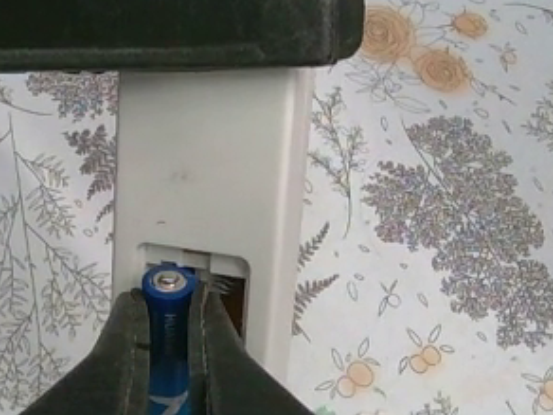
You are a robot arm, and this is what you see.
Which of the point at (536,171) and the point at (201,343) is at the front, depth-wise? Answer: The point at (201,343) is nearer the lens.
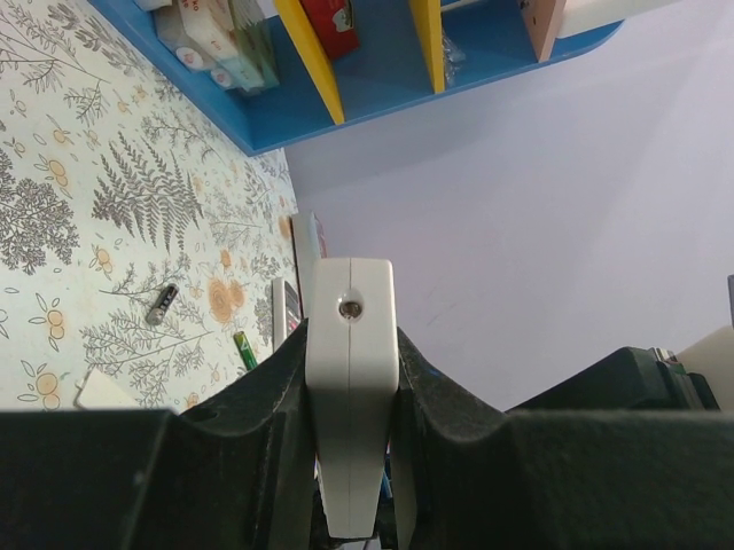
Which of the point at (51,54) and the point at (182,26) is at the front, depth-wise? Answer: The point at (51,54) is nearer the lens.
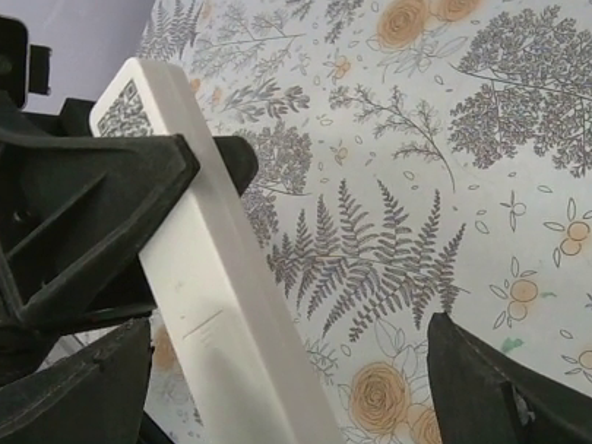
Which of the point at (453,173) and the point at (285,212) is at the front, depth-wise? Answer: The point at (453,173) is nearer the lens.
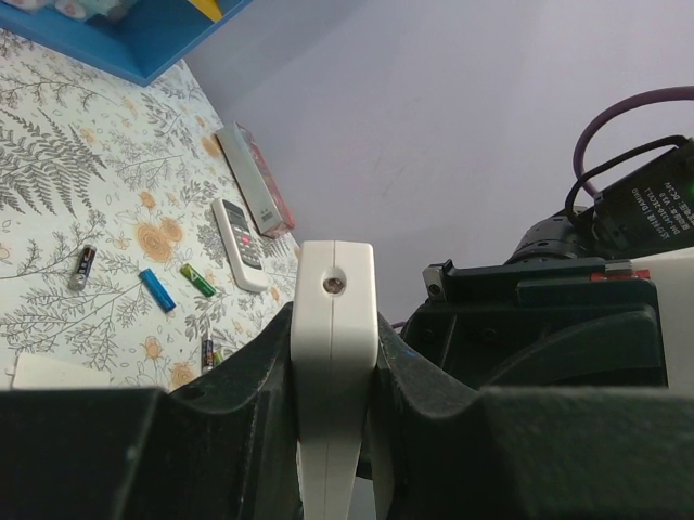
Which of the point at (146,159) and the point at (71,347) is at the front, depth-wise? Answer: The point at (71,347) is nearer the lens.
